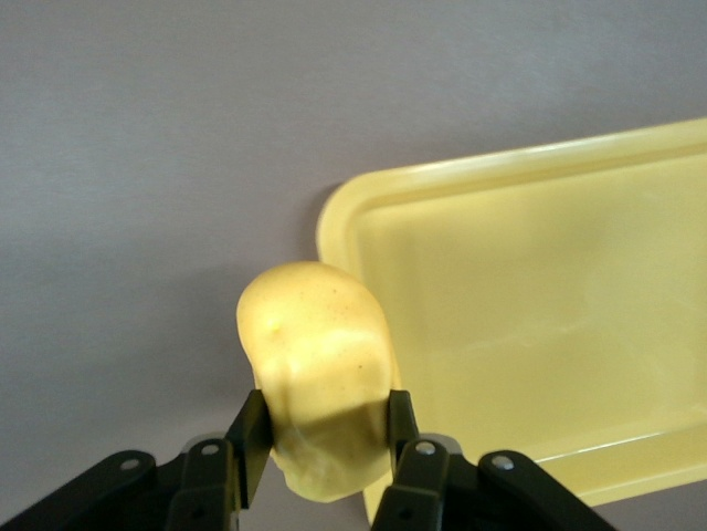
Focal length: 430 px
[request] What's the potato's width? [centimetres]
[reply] 5.0 cm
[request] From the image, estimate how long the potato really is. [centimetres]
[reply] 8.8 cm
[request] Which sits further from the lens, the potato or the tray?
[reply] the tray
